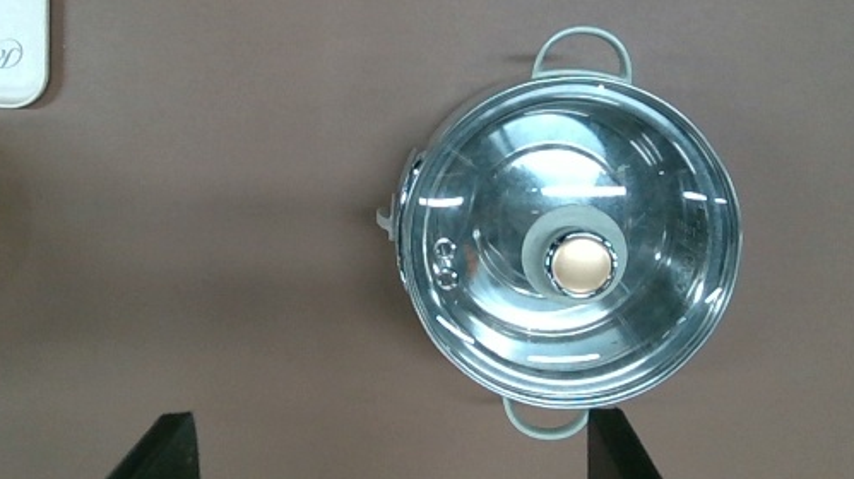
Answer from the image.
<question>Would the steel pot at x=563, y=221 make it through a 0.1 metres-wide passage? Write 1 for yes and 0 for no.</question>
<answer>0</answer>
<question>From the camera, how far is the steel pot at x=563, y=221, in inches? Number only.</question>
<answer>17.1</answer>
